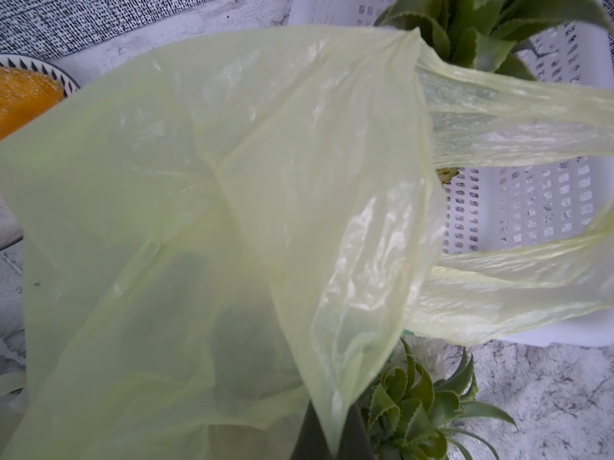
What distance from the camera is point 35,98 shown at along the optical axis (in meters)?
0.259

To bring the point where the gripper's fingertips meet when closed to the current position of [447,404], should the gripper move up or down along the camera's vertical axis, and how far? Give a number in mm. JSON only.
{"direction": "down", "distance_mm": 63}

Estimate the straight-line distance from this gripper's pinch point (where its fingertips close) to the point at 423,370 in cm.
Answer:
13.4

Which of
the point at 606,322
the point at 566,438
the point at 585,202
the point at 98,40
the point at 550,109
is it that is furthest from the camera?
the point at 98,40

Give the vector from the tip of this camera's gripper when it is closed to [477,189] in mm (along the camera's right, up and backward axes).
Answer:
(184, 95, -178)

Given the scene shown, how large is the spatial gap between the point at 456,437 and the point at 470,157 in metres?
0.237

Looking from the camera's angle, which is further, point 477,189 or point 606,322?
point 477,189

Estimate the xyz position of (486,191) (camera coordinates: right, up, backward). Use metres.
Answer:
(0.201, 0.040, -0.271)

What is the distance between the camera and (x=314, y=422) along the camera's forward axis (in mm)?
65

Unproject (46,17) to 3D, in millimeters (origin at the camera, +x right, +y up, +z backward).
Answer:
(-309, 238, -340)

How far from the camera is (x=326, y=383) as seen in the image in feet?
0.267

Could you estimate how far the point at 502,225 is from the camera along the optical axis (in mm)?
254

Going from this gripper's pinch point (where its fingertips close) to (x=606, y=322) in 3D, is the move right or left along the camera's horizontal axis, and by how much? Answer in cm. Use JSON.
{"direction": "right", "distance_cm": 16.9}

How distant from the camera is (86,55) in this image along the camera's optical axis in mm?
326

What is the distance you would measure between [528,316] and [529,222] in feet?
0.487

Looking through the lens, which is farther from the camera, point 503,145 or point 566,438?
point 566,438

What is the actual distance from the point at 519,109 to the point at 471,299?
0.089 meters

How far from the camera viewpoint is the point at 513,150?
0.135 meters

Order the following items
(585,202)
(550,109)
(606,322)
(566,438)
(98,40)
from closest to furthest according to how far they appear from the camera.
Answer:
(550,109)
(606,322)
(585,202)
(566,438)
(98,40)

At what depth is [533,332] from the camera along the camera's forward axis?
0.131m

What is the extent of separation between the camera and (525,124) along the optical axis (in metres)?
0.122

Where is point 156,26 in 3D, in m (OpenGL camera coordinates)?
(-0.183, 0.235, -0.338)

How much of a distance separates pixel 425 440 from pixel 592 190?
0.661 ft

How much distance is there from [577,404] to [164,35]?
23.18 inches

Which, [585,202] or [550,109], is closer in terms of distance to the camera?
[550,109]

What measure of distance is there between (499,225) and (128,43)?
0.471 meters

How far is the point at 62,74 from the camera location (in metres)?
0.279
